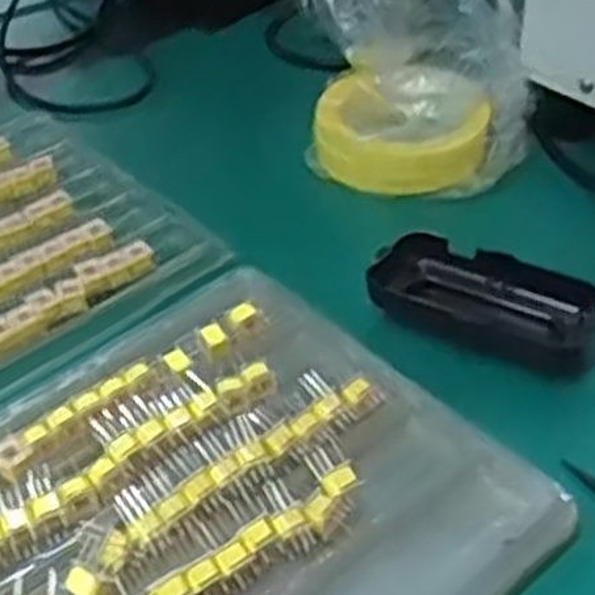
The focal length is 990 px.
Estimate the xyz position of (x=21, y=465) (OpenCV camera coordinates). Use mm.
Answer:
(-116, 71, 412)

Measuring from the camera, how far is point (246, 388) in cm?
44.2

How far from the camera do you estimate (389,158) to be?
574mm

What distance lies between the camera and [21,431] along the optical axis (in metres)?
0.428

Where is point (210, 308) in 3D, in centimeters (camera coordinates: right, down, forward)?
(-4.3, 0.5, 48.7)

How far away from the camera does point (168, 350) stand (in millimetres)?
464

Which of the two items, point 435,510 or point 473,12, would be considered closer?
point 435,510

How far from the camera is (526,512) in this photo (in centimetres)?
39.5

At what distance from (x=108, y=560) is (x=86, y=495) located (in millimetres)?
33

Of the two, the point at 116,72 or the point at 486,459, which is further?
the point at 116,72

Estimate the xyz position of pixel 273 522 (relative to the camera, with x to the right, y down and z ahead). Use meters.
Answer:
(-0.009, 0.087, 0.382)

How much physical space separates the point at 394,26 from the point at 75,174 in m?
0.220

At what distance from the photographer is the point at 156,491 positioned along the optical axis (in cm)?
39.9

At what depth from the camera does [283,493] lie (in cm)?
39.8

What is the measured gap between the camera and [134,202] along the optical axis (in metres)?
0.587

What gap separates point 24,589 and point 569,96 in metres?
0.413

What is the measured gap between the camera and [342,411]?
1.414 ft

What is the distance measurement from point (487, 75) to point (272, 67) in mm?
193

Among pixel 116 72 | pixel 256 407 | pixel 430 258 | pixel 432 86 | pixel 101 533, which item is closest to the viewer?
pixel 101 533

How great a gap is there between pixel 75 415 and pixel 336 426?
116 millimetres

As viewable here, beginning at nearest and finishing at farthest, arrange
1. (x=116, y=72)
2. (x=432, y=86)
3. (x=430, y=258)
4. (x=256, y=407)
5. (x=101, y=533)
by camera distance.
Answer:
(x=101, y=533), (x=256, y=407), (x=430, y=258), (x=432, y=86), (x=116, y=72)

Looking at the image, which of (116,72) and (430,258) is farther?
(116,72)

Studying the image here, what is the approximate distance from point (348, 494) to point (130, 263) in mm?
200
